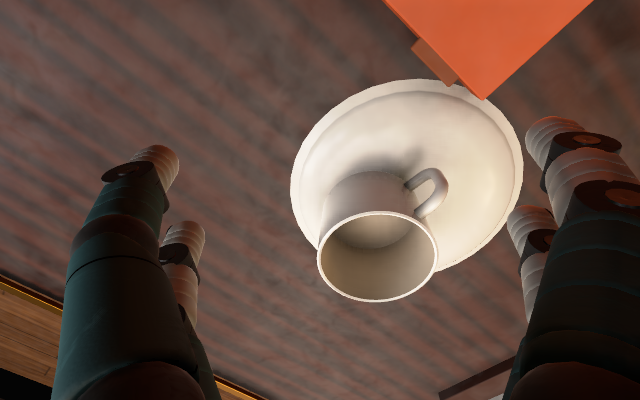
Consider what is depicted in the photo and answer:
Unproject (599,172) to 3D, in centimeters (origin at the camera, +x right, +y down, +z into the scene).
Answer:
(6.6, -0.7, 7.8)

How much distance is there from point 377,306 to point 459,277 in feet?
0.398

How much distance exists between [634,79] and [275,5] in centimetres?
33.3

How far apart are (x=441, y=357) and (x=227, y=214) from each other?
41.2cm

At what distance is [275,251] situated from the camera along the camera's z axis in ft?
1.419

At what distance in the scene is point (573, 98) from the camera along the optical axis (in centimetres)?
31.2

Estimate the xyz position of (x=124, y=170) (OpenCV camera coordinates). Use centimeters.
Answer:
(-6.4, -1.0, 10.7)

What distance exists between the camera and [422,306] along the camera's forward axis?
473mm

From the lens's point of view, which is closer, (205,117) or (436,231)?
(205,117)

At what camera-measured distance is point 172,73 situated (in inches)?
12.59

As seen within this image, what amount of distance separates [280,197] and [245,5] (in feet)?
0.643

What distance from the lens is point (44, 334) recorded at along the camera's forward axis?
1.859m

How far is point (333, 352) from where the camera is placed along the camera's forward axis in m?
0.541

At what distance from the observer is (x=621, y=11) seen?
274 mm

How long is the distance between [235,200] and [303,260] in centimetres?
12.1

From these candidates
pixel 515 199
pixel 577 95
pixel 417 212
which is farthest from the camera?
pixel 515 199

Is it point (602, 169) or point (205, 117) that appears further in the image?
point (205, 117)

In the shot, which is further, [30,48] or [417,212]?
[30,48]

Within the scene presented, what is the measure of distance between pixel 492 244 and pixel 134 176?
414mm

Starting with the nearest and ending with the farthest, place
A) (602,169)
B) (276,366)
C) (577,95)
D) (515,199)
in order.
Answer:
(602,169) < (577,95) < (515,199) < (276,366)

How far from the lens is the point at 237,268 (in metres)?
0.452

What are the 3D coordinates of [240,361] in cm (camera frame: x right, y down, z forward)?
(-13.7, 27.9, 56.8)

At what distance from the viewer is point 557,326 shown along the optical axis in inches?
1.87
